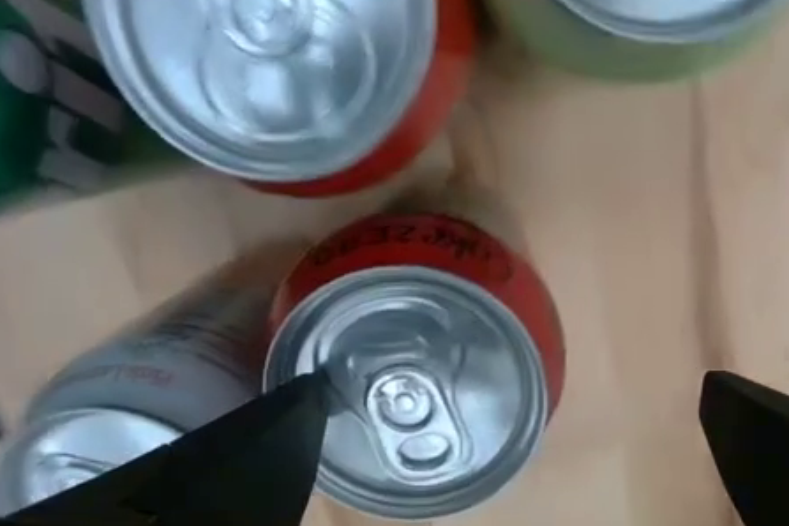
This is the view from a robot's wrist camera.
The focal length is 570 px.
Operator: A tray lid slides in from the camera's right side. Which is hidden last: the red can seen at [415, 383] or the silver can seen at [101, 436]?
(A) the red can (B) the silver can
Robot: B
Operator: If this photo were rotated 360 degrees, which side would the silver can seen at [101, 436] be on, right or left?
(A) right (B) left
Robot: B
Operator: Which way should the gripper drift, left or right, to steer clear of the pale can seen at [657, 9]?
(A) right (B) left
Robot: B
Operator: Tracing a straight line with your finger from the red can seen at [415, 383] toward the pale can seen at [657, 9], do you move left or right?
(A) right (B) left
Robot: A
